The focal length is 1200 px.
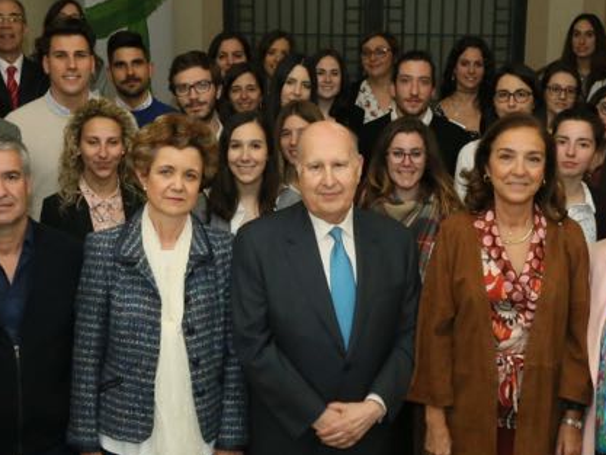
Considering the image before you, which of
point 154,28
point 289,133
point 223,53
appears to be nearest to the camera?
point 289,133

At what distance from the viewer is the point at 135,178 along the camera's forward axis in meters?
3.75

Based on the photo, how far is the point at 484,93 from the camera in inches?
220

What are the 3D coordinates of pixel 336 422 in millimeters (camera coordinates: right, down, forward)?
(91, 529, 3237)

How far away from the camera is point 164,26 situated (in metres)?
9.29

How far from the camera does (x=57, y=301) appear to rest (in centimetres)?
328

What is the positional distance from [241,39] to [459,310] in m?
3.14

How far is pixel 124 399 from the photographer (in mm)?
3245

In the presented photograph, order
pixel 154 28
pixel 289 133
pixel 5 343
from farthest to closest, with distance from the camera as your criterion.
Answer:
pixel 154 28, pixel 289 133, pixel 5 343

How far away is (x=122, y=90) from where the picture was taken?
496cm

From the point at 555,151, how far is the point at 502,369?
642mm

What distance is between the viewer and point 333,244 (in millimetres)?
3341

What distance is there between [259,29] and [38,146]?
5706 millimetres

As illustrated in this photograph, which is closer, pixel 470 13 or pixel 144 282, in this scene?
pixel 144 282

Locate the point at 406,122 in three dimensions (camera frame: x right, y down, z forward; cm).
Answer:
(34, -34, 399)

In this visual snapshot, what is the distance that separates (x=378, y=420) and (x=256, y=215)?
106 cm

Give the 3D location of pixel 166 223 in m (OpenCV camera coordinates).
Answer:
(-0.37, -0.01, 3.29)

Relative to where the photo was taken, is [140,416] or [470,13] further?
[470,13]

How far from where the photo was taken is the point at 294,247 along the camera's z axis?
3.28 metres

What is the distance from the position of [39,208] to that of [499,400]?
5.96ft

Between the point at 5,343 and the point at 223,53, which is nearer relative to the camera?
the point at 5,343

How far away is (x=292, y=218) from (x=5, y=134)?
81 centimetres

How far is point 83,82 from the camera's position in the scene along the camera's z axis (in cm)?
453
